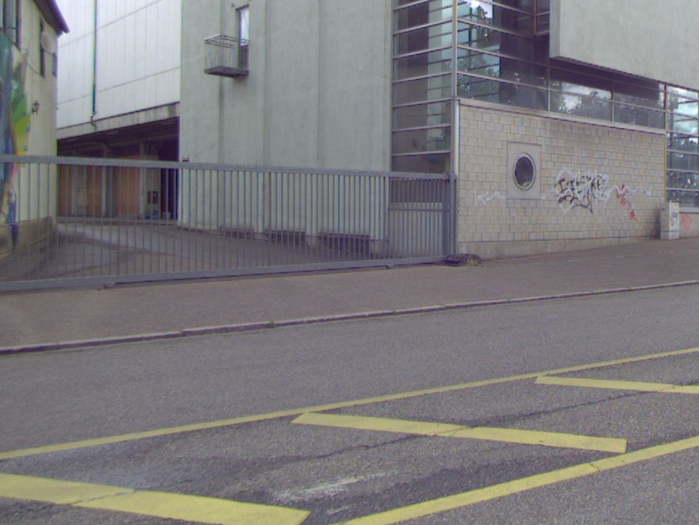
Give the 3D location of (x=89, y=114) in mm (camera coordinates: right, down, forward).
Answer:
(-13175, -7376, 40242)

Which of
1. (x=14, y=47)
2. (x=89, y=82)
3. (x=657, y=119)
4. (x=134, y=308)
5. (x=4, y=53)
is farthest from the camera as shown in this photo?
(x=89, y=82)

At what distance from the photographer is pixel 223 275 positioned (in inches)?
535

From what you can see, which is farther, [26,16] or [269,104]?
[269,104]

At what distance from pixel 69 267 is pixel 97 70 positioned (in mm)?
27642

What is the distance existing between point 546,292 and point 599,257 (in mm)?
5309

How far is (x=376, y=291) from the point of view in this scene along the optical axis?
11.8m

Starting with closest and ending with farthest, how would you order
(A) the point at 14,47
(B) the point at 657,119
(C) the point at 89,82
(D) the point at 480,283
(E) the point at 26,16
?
(D) the point at 480,283 < (A) the point at 14,47 < (E) the point at 26,16 < (B) the point at 657,119 < (C) the point at 89,82

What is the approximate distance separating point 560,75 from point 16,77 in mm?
13621

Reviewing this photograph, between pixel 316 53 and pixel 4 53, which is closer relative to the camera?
pixel 4 53

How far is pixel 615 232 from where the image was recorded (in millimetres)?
21539

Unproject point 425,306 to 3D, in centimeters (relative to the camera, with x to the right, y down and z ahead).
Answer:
(109, 60, 1053)

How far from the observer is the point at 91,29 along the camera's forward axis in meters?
39.7

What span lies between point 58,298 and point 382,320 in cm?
456

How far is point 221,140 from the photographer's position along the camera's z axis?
26036mm

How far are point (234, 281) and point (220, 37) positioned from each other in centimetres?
1538

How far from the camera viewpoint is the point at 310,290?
11.8 m

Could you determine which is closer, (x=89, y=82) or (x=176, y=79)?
(x=176, y=79)

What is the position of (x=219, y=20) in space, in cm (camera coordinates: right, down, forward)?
(-437, -798, 2593)

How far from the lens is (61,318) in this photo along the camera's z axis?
382 inches

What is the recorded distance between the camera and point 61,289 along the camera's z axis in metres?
11.9

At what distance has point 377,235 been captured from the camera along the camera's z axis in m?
19.1

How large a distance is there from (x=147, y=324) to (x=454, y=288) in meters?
4.83
